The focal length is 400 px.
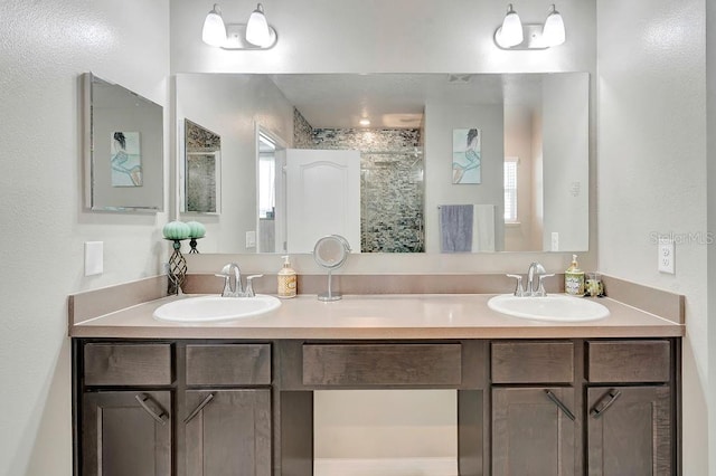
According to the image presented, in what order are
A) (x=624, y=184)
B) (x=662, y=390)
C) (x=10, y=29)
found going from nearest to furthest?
(x=10, y=29)
(x=662, y=390)
(x=624, y=184)

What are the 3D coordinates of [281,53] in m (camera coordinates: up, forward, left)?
(0.90, 1.93, 0.37)

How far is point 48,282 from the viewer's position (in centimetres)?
125

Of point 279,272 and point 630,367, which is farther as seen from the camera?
point 279,272

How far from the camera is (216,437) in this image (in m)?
1.34

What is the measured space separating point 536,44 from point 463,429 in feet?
6.01

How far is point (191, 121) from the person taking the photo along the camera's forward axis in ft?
6.39

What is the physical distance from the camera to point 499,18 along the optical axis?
1.90m

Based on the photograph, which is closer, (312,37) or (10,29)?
(10,29)

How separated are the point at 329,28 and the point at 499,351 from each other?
163 centimetres

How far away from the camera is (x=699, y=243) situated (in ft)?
4.09

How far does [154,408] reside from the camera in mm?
1325

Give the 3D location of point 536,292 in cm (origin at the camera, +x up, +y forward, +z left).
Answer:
(-24, 179, -81)

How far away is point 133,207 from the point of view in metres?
1.64

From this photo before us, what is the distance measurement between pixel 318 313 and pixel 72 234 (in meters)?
0.89

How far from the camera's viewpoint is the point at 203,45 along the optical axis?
1933mm

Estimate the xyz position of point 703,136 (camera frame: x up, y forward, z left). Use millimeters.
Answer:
(316, 1236, -1077)

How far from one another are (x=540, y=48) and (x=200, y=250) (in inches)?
75.2

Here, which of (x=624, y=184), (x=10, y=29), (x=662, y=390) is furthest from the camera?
(x=624, y=184)

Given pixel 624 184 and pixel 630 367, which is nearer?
pixel 630 367

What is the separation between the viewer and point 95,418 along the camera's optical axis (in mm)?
1337

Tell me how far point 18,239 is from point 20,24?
624mm

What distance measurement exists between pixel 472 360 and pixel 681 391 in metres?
0.70
